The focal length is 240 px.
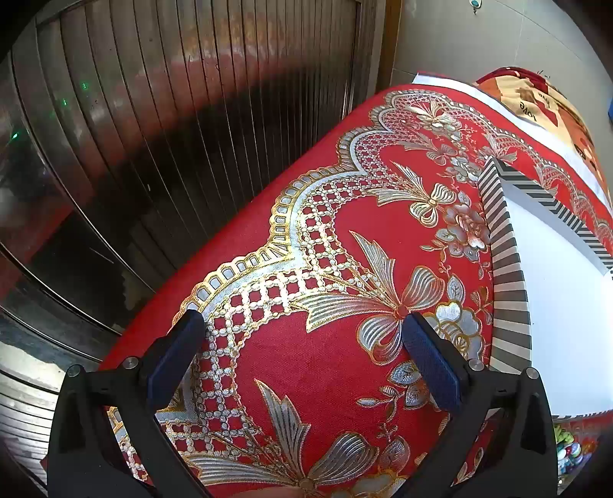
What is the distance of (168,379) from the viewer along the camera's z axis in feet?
0.222

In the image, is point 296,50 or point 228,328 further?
point 296,50

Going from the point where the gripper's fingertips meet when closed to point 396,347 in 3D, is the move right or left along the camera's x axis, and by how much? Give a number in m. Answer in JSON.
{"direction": "right", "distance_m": 0.047}

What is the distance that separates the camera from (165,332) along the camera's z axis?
0.355 ft

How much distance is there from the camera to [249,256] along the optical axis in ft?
0.449

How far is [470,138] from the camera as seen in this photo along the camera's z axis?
10.18 inches

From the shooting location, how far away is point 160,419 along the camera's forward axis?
3.17 inches

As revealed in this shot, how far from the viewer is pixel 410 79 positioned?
555 mm

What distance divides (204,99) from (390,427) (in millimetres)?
313

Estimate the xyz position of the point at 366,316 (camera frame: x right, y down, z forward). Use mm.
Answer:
(32, 34, 117)

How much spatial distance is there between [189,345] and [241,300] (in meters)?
0.039

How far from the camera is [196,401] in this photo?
89 millimetres

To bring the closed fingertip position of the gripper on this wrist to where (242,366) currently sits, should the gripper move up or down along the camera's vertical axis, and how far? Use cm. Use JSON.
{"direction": "down", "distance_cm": 2.1}

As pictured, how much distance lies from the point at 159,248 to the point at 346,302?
0.736 ft

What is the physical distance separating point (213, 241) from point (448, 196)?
19.3 centimetres

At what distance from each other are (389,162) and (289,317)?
0.547ft

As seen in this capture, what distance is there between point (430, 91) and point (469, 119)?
0.281 ft

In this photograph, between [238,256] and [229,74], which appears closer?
[238,256]

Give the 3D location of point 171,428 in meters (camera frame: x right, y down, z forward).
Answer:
(-0.065, 0.088, 0.079)

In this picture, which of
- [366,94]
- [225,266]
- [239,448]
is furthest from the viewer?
[366,94]

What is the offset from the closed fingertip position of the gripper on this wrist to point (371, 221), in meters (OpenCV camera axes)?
(0.046, -0.055, 0.024)

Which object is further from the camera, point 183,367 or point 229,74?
point 229,74

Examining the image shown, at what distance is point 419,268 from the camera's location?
0.134m

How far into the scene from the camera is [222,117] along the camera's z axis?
0.239 meters

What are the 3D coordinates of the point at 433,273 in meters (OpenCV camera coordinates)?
(0.081, 0.014, 0.132)

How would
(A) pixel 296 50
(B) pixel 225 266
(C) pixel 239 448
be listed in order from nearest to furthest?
(C) pixel 239 448
(B) pixel 225 266
(A) pixel 296 50

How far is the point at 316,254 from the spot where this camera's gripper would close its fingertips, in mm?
35
